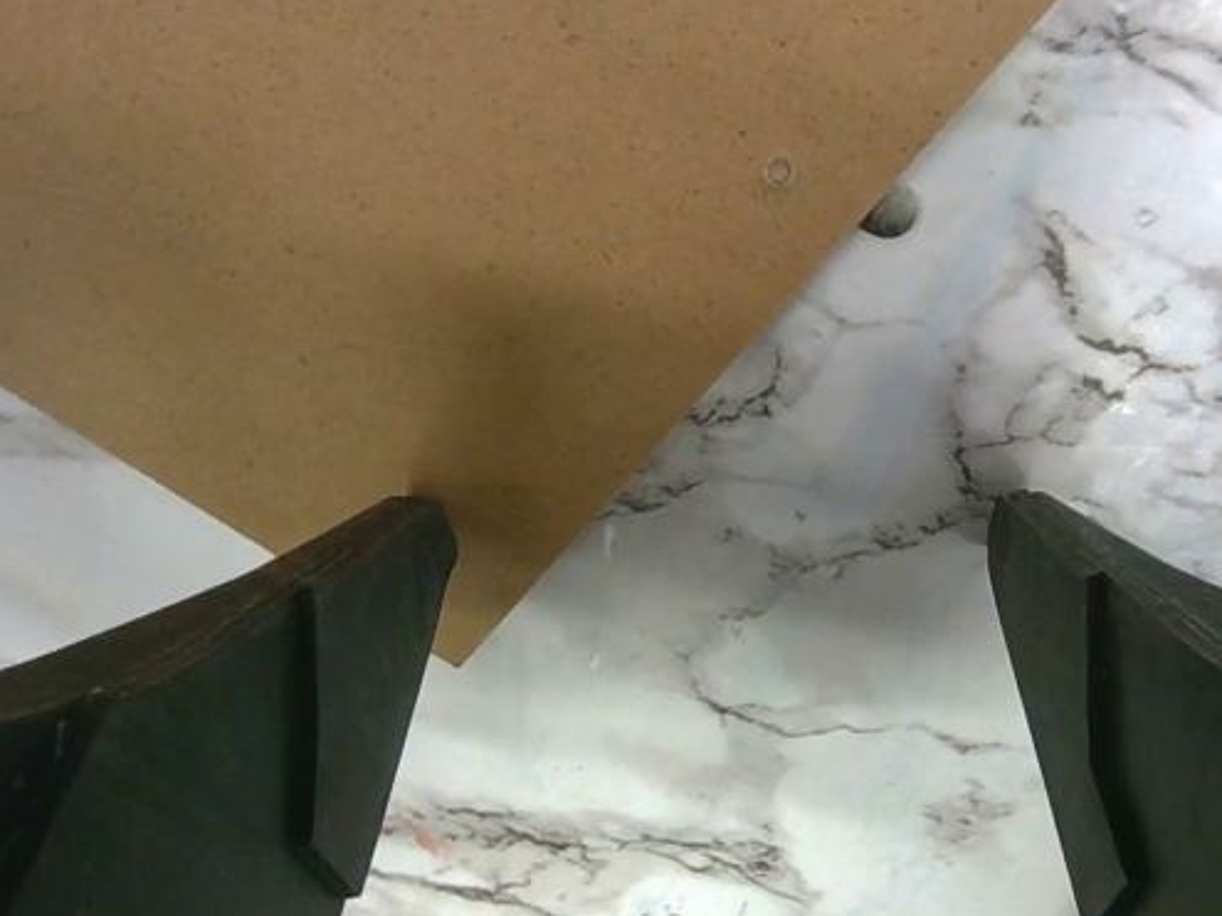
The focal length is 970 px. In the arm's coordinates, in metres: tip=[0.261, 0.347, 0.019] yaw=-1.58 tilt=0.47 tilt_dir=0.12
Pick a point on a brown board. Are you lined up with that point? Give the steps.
Brown board: at (383, 109)
Spot straight below the gripper: (718, 505)
Offset right in the picture ≈ -0.042 m
Offset up in the picture ≈ 0.062 m
Picture right, in the arm's axes = (cos(yaw), sin(yaw)) = (cos(-1.58), sin(-1.58)) = (-0.009, -1.000)
Picture up, in the arm's axes = (-sin(yaw), cos(yaw)) = (1.000, -0.009)
Move = offset right * picture right + offset up * picture up = -0.042 * (-0.009, -1.000) + 0.062 * (1.000, -0.009) = (0.062, 0.041) m
Target = tip + move = (0.261, 0.347) + (0.062, 0.041) = (0.323, 0.388) m
Distance to move = sqrt(0.062^2 + 0.041^2) = 0.074 m
Lined up (within 0.02 m)? 0.074 >= 0.02, so no
